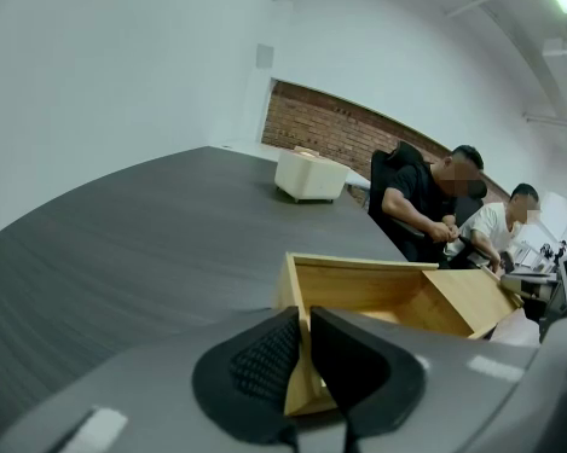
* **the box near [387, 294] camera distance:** 7.2 inches.
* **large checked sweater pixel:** No large checked sweater in this image.
